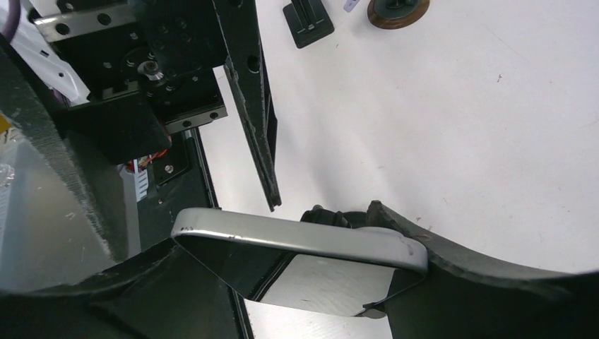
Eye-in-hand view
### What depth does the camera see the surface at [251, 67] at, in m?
Maybe 0.168 m.

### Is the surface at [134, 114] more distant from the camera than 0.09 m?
Yes

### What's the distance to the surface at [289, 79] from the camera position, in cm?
49.9 cm.

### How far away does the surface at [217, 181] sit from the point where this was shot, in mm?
Close to 469 mm.

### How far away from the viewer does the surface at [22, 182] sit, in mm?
Estimated at 667 mm.

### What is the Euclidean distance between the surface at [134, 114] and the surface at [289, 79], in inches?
Estimated: 13.5 in.

